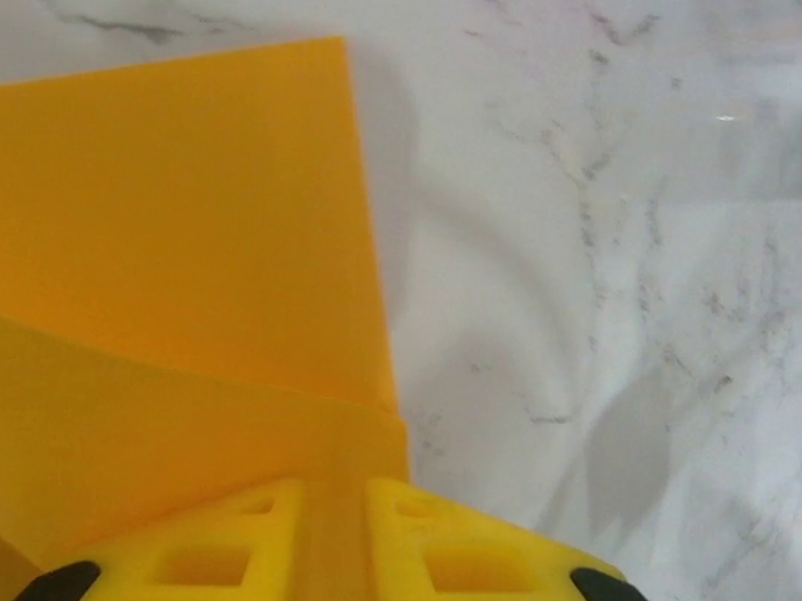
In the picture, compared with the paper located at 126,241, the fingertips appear lower.
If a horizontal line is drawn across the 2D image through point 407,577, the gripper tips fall above it.
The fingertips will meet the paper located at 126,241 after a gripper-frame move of 3 centimeters to the left, 5 centimeters up and 0 centimeters back.
